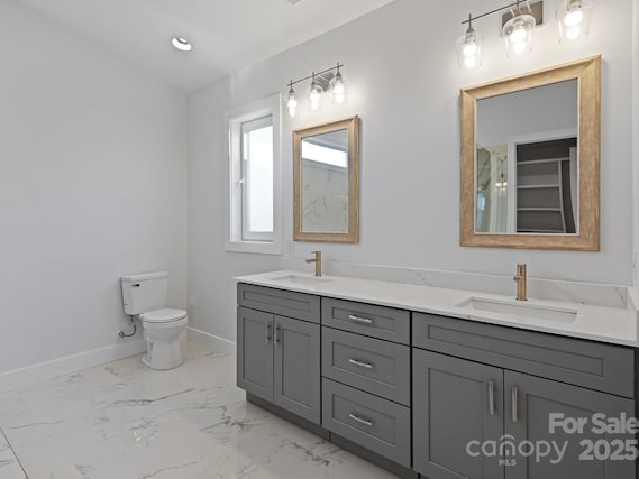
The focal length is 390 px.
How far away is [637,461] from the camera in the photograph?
4.14 ft

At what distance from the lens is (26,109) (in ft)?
9.25

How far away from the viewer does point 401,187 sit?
2.35 meters

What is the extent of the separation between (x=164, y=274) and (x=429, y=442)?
2694 mm

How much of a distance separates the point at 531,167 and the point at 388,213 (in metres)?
0.81

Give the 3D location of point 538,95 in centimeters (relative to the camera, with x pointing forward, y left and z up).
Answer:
(188, -103, 68)

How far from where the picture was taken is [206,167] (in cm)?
367

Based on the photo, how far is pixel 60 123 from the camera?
300 cm

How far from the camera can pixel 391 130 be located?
7.86 ft

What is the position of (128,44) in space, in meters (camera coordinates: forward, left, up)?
(3.15, 1.57, 1.60)

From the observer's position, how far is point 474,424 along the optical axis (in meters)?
1.56

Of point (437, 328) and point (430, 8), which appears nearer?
point (437, 328)

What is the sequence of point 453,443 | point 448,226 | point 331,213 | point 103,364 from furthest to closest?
point 103,364, point 331,213, point 448,226, point 453,443

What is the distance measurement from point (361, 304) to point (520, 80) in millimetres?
1328

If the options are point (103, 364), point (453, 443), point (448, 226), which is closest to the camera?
point (453, 443)

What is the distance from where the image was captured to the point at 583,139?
1.76 meters

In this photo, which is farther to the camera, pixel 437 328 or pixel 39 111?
pixel 39 111

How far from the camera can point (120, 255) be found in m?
3.39

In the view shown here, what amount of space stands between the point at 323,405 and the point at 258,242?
1.53 meters

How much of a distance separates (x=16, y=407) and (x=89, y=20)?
2810mm

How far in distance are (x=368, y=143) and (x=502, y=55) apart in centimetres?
85

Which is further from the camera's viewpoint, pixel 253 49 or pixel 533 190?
pixel 253 49

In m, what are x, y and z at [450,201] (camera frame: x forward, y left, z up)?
(2.15, -0.71, 0.21)
